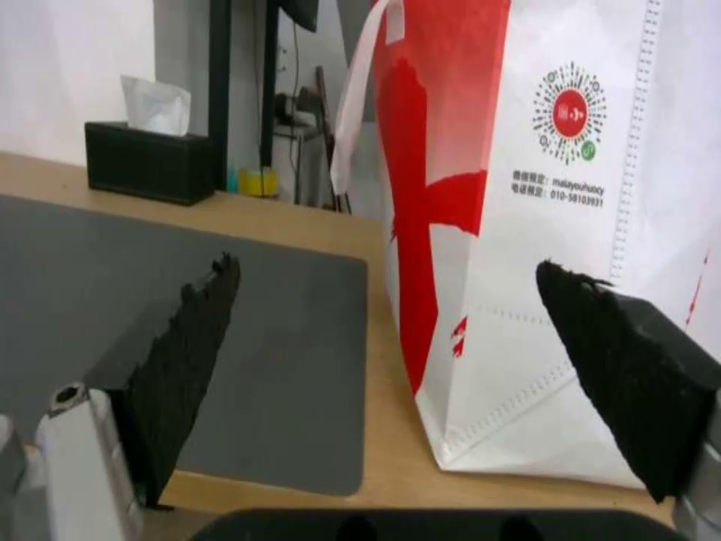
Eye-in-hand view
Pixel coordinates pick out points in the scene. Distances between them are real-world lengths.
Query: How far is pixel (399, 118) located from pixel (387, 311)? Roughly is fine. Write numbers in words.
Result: two hundred twenty-five millimetres
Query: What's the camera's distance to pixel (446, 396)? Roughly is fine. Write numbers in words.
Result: two hundred fifty-eight millimetres
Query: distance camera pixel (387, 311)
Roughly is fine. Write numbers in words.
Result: four hundred sixty-seven millimetres
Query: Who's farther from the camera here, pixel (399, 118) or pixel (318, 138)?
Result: pixel (318, 138)
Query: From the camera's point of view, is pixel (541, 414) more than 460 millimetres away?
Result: no
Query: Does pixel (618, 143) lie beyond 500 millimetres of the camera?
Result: no
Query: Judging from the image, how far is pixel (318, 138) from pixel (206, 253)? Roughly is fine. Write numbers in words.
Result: two thousand one hundred twenty-two millimetres
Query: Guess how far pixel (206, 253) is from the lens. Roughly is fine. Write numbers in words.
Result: five hundred thirty millimetres
